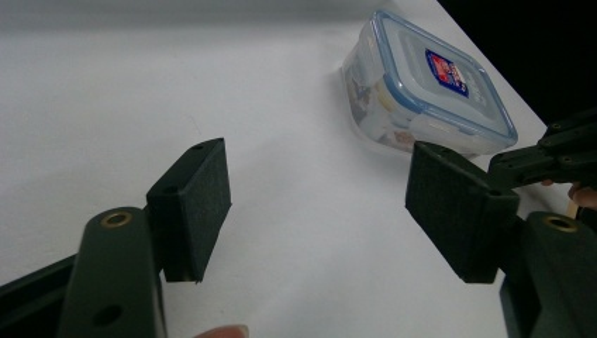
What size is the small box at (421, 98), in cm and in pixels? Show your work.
Real size ≈ 13.4 cm
Edge pixels: (347, 57), (506, 147)
Size in pixels = √((506 − 347)² + (147 − 57)²) = 183 px
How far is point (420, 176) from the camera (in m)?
0.103
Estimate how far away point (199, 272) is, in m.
0.078
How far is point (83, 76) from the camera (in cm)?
14.1
